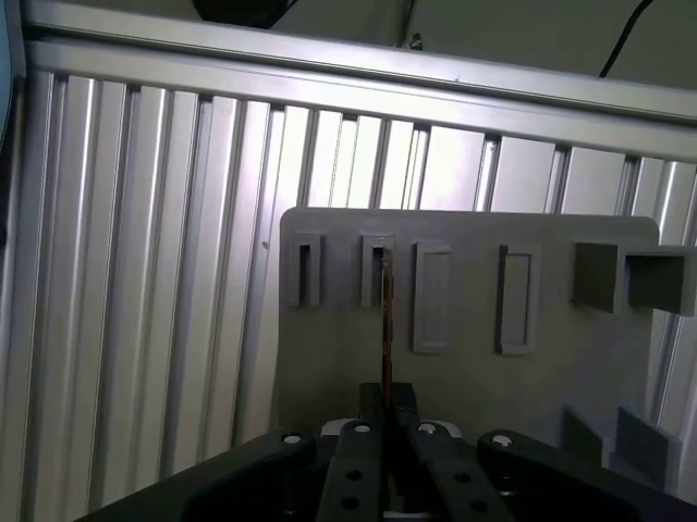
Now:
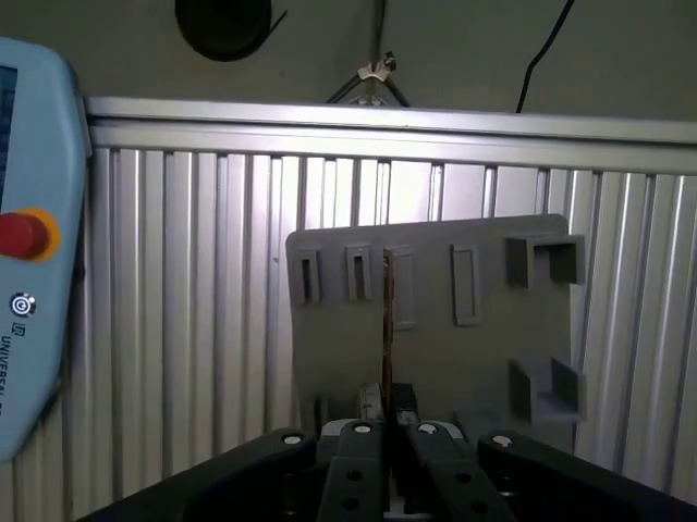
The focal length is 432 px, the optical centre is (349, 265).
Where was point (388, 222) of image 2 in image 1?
[419, 207]
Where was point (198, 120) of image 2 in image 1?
[178, 46]
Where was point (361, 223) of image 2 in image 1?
[383, 205]
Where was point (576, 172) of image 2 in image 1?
[675, 164]
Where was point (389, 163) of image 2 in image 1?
[428, 129]
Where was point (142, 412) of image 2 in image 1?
[68, 431]
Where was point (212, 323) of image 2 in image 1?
[173, 321]
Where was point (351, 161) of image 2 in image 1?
[378, 121]
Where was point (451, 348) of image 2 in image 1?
[488, 383]
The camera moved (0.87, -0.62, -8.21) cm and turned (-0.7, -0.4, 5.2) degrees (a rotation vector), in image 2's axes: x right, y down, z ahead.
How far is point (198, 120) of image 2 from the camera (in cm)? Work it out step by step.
Same point in image 1: (178, 46)
Lens distortion: small
With the camera's turn undone = (178, 46) rotated by (0.7, 0.4, -5.2) degrees = (161, 56)
Parallax in y = 56 − 120 = -64 px
Pixels from centre = 56 − 265 = -209 px
Depth = (focal length × move down − pixels from centre × move ahead) ÷ parallax = (432 × (-0.62) − (-209) × (-8.21)) ÷ (-64) = (-267.84 − 1715.89) ÷ (-64) = -1983.73 ÷ (-64) = 31.0 cm
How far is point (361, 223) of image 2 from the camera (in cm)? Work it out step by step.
Same point in image 1: (383, 205)
Lens distortion: small
With the camera's turn undone = (383, 205) rotated by (0.7, 0.4, -5.2) degrees = (380, 197)
Parallax in y = 197 − 223 = -26 px
Pixels from centre = 197 − 265 = -68 px
Depth = (focal length × move down − pixels from centre × move ahead) ÷ parallax = (432 × (-0.62) − (-68) × (-8.21)) ÷ (-26) = (-267.84 − 558.28) ÷ (-26) = -826.12 ÷ (-26) = 31.8 cm
